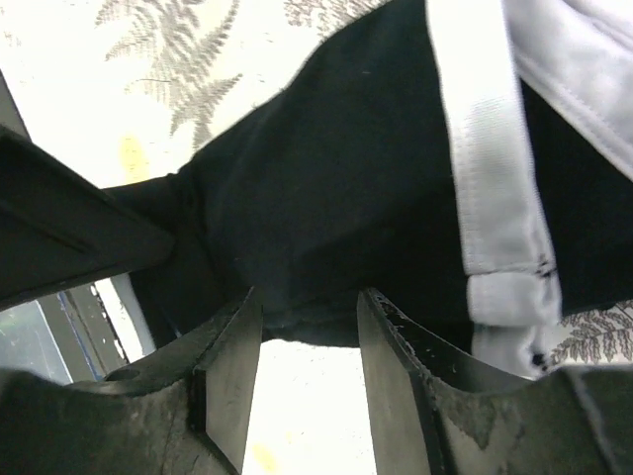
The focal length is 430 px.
Operator: closer one? the surface at (x=216, y=408) / the surface at (x=532, y=51)
Robot: surface at (x=216, y=408)
Operator: Given the surface at (x=1, y=51) and the surface at (x=617, y=142), return the one closer to the camera.
Robot: surface at (x=617, y=142)
Operator: What's the distance to the surface at (x=516, y=96) from the camera position (cm)? Leave out the unit.
Robot: 10.3
Operator: How far back from the lens is the surface at (x=625, y=68) (cm)? Leave out the unit.
Robot: 10.2
Operator: Using depth, how far is the surface at (x=516, y=96) from the surface at (x=325, y=81) (cm)? Leave out the unit.
Robot: 6.0
Operator: Checking: how far is the surface at (x=325, y=81) from my camera right now (cm)? Leave out the unit.
Robot: 13.9
